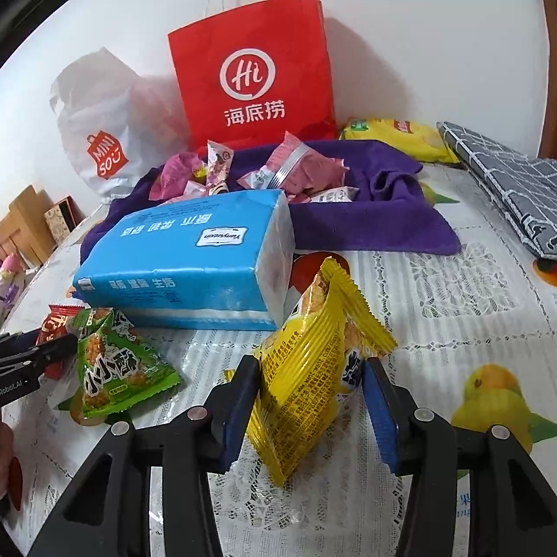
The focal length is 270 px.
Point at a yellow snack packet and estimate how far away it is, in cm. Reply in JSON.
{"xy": [311, 361], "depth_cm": 9.8}
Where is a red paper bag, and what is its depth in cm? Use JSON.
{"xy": [246, 102], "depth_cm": 30.4}
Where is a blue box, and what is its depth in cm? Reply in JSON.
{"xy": [205, 263], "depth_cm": 12.4}
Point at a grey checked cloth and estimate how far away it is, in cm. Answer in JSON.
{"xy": [528, 204], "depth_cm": 18.9}
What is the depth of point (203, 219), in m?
0.15
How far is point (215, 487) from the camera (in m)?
0.09
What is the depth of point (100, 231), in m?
0.23
